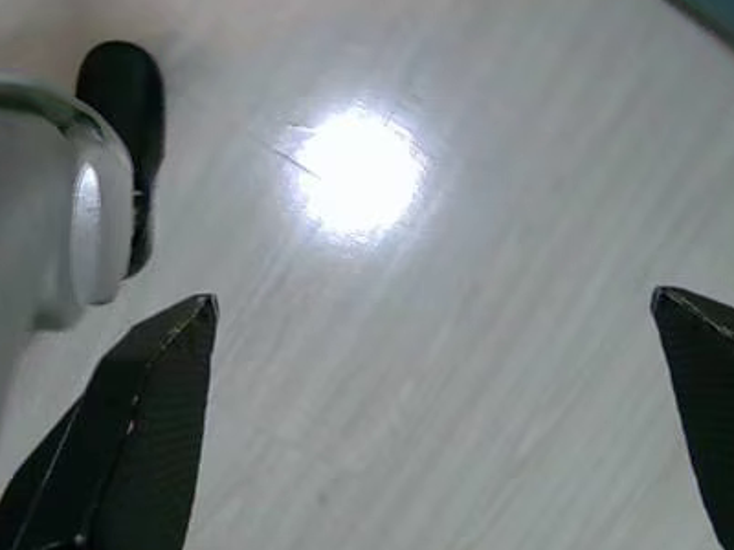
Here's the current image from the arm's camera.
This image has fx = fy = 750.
Q1. Where along the depth axis is pixel 160,374, counting from the camera? Roughly is fine. Use a full sentence.
A1. As far as I can tell, pixel 160,374 is 3 inches from the camera.

Q2. what's the real distance pixel 364,292 to pixel 678,68
Roughly is fine. Use a full sentence.
A2. The distance of pixel 364,292 from pixel 678,68 is about 13 inches.

Q3. Tell me the distance between the camera and pixel 345,182. Roughly is fine. Use a full sentence.
A3. Pixel 345,182 sits 25 inches from the camera.

Q4. Can you tell how far pixel 364,292 is from the camera? Roughly is fine. Use a full sentence.
A4. The range from the camera to pixel 364,292 is 26 inches.

